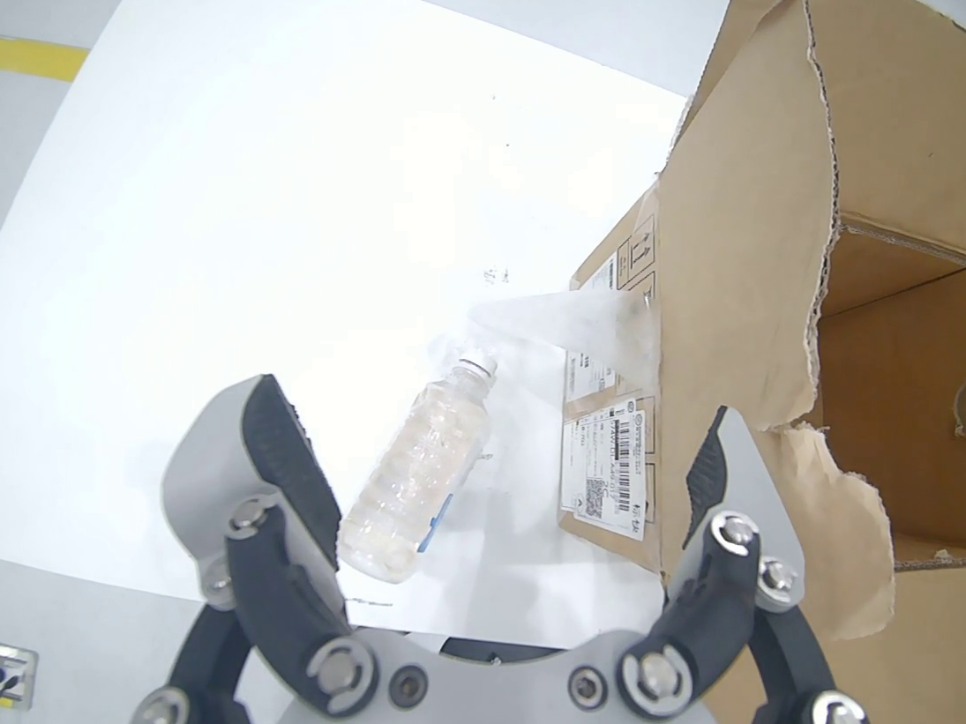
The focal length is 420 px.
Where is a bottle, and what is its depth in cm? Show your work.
Location: (405, 497)
Edge pixels: (363, 571), (485, 355)
Size in the image = √((485 - 363)² + (571 - 355)²) = 248 px
Real size ≈ 18.7 cm
Distance = focal length × real size / size in the image = 420 × 18.7 / 248 = 31.7 cm
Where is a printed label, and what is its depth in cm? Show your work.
Location: (605, 445)
Edge pixels: (603, 409), (603, 526)
Size in the image = 526 - 409 = 117 px
Real size ≈ 7.8 cm
Distance = focal length × real size / size in the image = 420 × 7.8 / 117 = 28.0 cm
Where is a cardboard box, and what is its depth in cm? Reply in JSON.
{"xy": [848, 339], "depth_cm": 38.0}
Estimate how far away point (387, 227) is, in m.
0.376
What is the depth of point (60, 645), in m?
0.274
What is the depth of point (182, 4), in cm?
36.1
